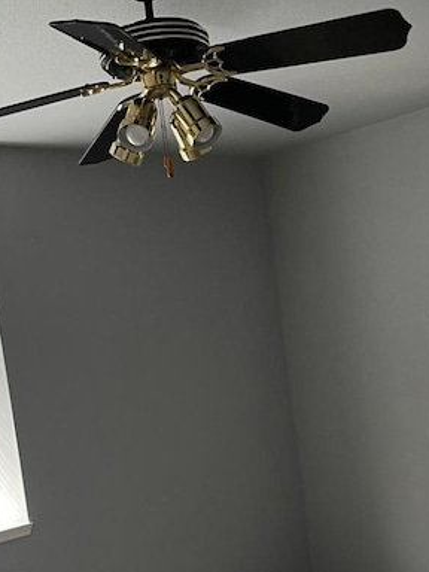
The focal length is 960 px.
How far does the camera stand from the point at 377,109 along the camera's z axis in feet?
14.2

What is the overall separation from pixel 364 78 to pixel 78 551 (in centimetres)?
225

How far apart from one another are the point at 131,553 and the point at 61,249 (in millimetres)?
1391

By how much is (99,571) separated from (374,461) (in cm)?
150

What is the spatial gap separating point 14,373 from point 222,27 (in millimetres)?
1744

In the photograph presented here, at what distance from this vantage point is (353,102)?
412 centimetres

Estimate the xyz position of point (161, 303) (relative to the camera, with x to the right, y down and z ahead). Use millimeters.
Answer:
(-250, 84, 4545)

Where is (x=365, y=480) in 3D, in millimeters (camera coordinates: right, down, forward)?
(761, 976, 4779)

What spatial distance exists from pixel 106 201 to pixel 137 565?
5.42 ft

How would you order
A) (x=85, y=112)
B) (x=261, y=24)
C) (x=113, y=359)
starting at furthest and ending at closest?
(x=113, y=359), (x=85, y=112), (x=261, y=24)

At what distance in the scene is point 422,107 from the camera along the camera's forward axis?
4405mm

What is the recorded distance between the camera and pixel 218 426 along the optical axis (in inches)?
185

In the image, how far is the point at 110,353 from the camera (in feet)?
14.1

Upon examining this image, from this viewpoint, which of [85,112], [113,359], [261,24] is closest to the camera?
[261,24]

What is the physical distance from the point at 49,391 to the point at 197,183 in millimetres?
1333

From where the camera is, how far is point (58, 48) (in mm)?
2913

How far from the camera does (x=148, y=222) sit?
14.9 feet

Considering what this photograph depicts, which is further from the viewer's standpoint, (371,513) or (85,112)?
(371,513)

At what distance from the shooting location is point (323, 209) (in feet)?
15.9

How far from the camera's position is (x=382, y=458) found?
4697 mm

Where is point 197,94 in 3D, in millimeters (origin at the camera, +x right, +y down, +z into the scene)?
(-44, -455, 2407)

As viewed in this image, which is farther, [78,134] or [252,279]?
[252,279]
